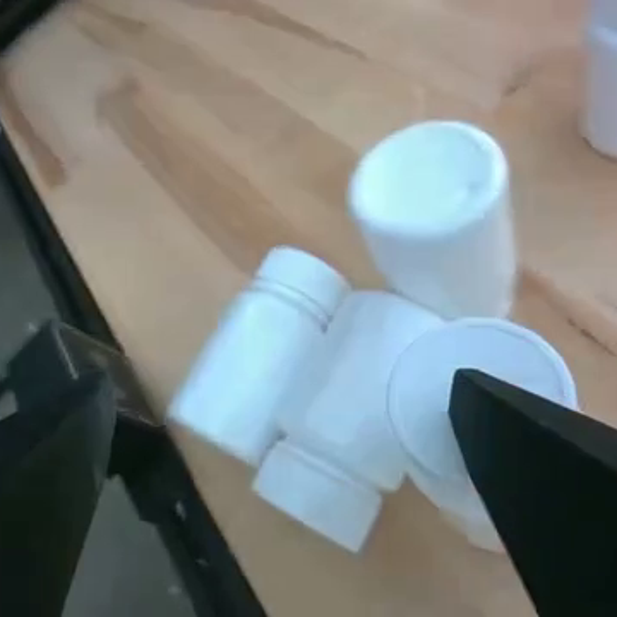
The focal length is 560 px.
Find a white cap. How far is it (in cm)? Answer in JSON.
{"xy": [304, 485], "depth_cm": 15.9}
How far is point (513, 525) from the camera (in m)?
0.088
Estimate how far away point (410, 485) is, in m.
0.179
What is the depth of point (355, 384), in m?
0.162
